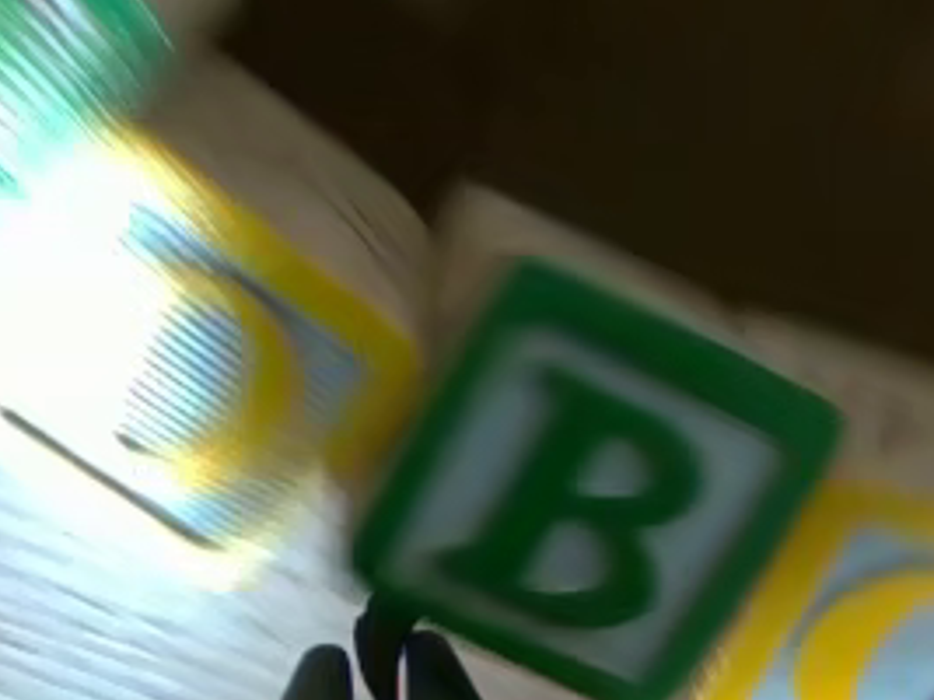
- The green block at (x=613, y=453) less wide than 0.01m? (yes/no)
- no
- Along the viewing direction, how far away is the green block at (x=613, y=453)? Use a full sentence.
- In camera coordinates, the green block at (x=613, y=453) has a depth of 0.087m.
